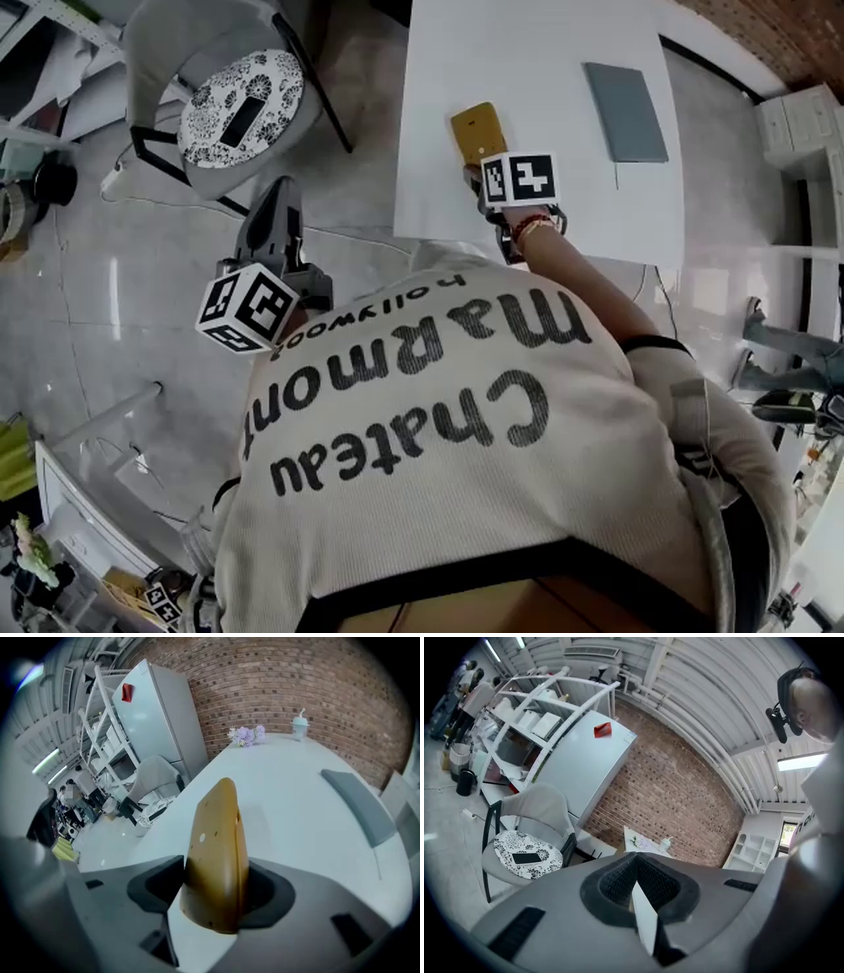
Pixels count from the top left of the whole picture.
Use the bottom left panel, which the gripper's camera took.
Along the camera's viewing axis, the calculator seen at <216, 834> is 0.09 meters out.
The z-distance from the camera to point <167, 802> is 0.79 meters.
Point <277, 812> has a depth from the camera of 0.15 meters.
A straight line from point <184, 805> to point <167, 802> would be 0.65 meters long.
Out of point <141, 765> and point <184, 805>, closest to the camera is point <184, 805>.
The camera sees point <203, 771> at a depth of 0.32 meters.
